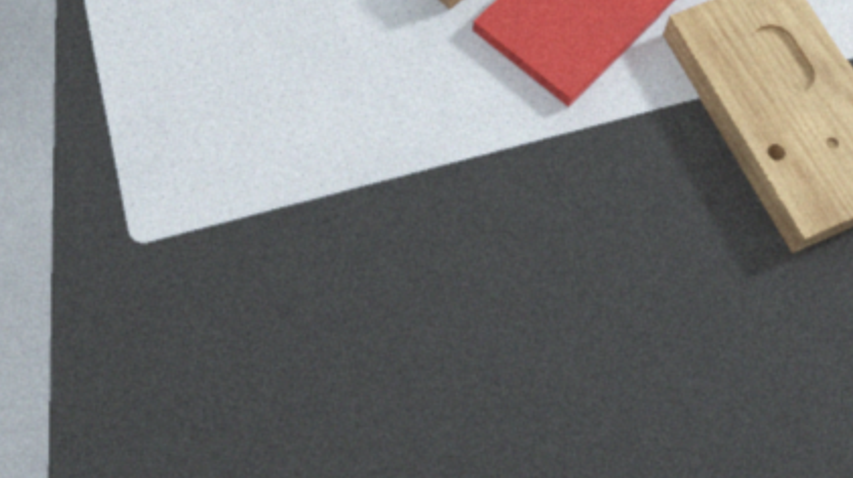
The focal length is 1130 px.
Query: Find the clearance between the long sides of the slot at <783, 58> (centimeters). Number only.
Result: 2.8
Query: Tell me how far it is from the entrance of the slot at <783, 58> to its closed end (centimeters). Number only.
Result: 0.4
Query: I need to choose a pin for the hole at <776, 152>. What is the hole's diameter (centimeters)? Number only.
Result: 1.1
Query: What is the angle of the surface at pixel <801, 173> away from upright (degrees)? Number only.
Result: 90
